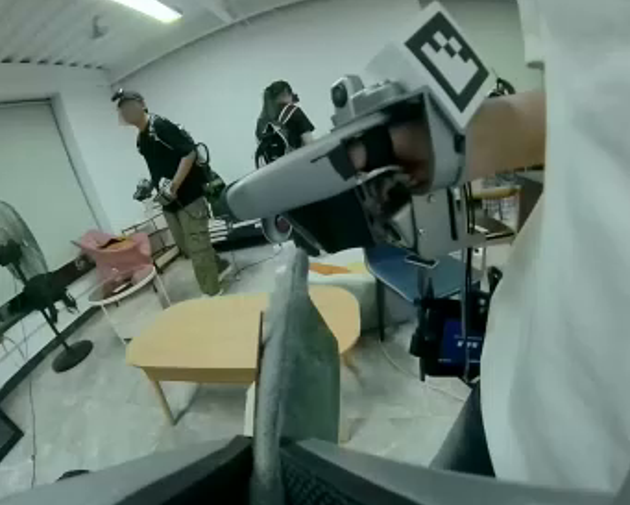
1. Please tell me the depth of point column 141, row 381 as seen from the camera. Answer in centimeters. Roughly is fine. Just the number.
143
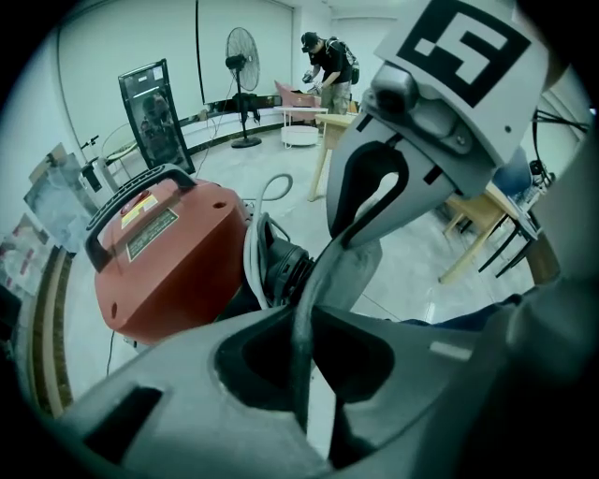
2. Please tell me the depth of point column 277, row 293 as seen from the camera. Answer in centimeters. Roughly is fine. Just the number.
13
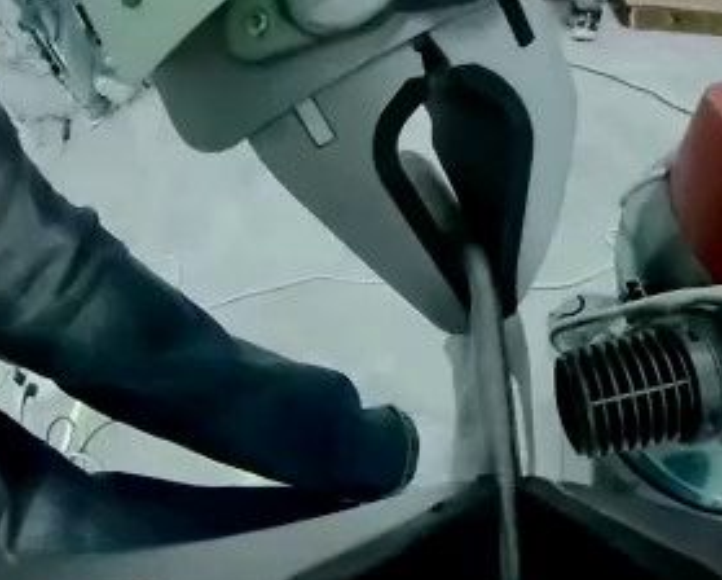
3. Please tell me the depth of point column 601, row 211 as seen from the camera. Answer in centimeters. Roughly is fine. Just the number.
64
